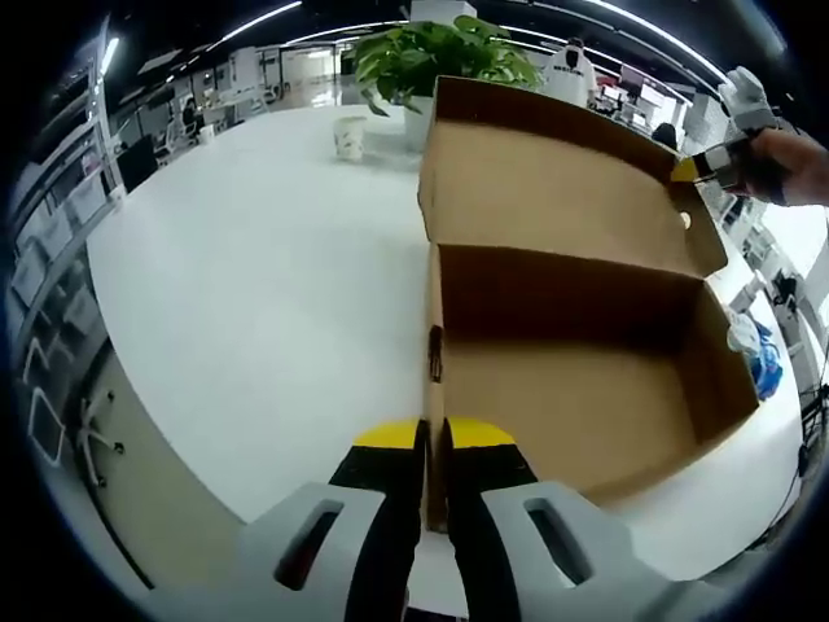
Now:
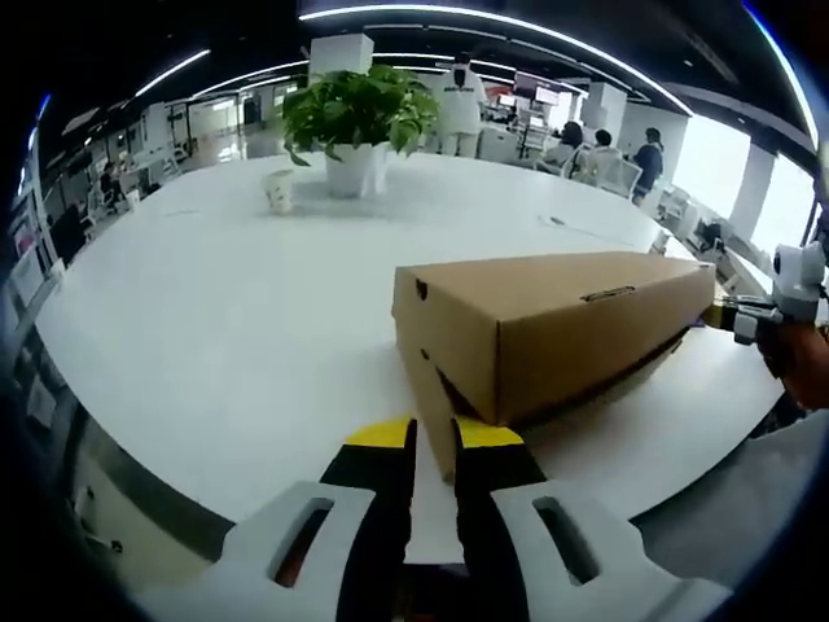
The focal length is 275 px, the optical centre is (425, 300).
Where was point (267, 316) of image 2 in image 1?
[297, 268]
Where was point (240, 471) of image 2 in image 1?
[217, 425]
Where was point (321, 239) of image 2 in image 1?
[383, 192]
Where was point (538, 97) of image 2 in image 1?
[642, 95]
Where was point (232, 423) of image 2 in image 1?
[225, 374]
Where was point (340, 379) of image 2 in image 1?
[347, 357]
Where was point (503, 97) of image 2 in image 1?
[607, 89]
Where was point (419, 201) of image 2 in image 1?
hidden
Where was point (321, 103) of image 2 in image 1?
[400, 50]
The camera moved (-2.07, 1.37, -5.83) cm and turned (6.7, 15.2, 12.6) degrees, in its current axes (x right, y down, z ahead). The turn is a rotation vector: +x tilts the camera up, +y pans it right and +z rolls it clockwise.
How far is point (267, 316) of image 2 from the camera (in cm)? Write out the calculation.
In image 1: (297, 268)
Lens distortion: too large to triangulate
Estimated depth ≈ 28.6 cm
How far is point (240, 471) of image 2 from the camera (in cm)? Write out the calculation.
In image 1: (217, 425)
Lens distortion: too large to triangulate
Estimated depth ≈ 15.3 cm
